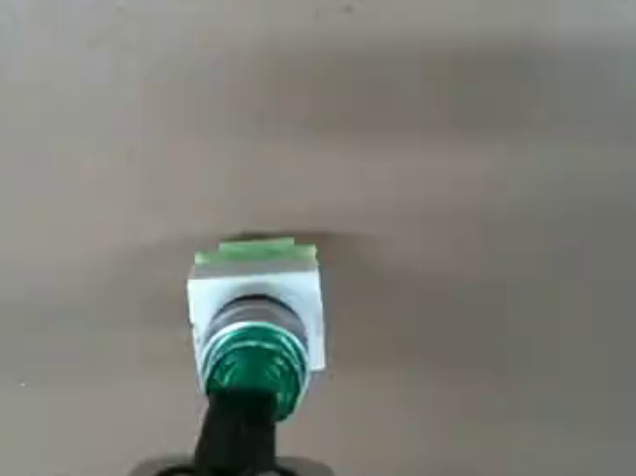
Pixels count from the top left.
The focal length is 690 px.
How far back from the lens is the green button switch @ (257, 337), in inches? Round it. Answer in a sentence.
The camera is separated from the green button switch @ (257, 337) by 7 in.
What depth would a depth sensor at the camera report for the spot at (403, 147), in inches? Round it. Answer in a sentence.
The range from the camera to the spot at (403, 147) is 9 in.
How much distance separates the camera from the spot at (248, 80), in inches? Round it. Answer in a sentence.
The distance between the lens and the spot at (248, 80) is 8 in.
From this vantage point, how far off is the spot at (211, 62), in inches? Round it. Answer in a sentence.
In this image, the depth of the spot at (211, 62) is roughly 8 in.
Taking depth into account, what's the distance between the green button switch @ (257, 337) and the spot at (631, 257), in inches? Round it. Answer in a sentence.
The segment joining the green button switch @ (257, 337) and the spot at (631, 257) has a length of 6 in.
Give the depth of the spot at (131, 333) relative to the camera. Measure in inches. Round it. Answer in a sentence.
Along the camera's viewing axis, the spot at (131, 333) is 9 in out.
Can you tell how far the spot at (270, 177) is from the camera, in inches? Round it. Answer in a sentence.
The estimated depth of the spot at (270, 177) from the camera is 9 in.
